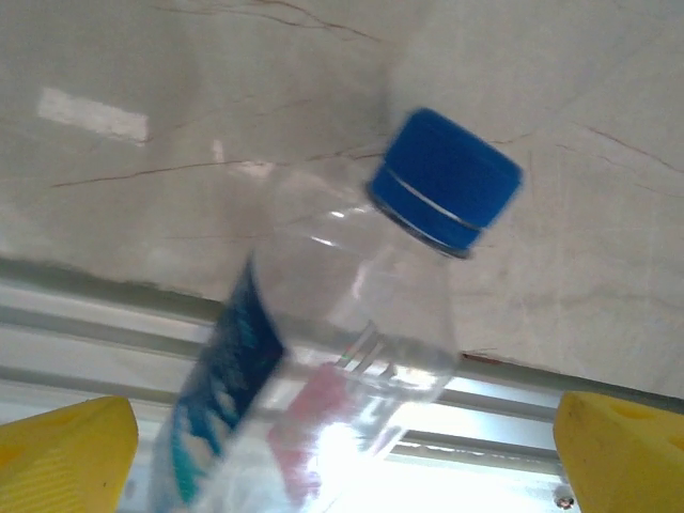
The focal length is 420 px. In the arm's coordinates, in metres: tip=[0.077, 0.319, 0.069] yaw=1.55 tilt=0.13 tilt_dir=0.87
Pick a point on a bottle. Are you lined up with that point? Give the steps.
Bottle: at (340, 305)
Spot straight below the gripper: (326, 286)
Offset right in the picture ≈ 0.005 m
Offset up in the picture ≈ -0.007 m
Picture right, in the arm's axes = (cos(yaw), sin(yaw)) = (cos(1.55), sin(1.55)) = (0.021, 1.000)
Picture up, in the arm's axes = (-sin(yaw), cos(yaw)) = (-1.000, 0.021)
Move = offset right × picture right + offset up × picture up = 0.005 × (0.021, 1.000) + (-0.007) × (-1.000, 0.021) = (0.007, 0.005) m
Target = tip + move = (0.077, 0.319) + (0.007, 0.005) = (0.084, 0.324) m
Length of the move = √(0.007² + 0.005²) = 0.009 m
Lined up (within 0.02 m)? 0.009 < 0.02, so yes
